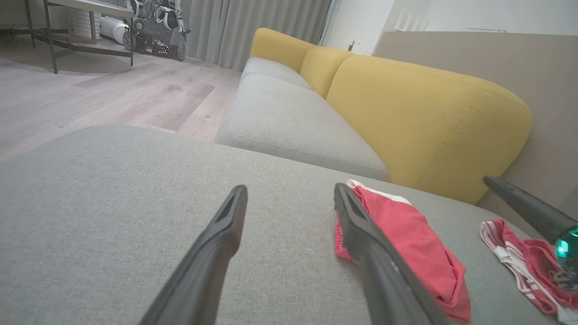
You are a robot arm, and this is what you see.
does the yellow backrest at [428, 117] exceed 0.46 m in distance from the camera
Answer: Yep
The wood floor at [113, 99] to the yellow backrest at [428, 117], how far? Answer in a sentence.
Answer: That's roughly 1.63 m.
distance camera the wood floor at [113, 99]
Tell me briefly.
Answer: About 1.29 m.
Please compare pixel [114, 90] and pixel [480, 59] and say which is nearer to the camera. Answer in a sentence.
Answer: The nearer one is pixel [480, 59].
